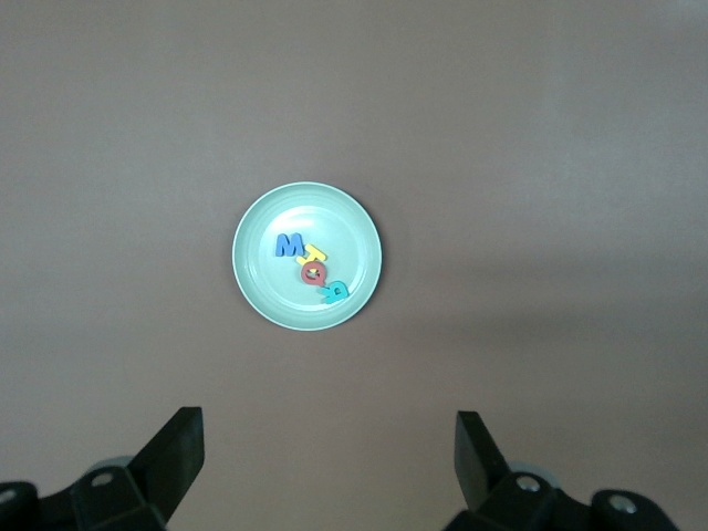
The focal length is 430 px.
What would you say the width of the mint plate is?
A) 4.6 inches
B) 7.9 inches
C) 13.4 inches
B
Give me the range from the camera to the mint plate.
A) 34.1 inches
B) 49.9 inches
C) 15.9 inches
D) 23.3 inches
D
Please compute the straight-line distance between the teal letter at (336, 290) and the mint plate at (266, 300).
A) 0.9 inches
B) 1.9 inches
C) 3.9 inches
C
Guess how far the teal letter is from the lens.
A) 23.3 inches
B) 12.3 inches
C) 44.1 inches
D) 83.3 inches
A
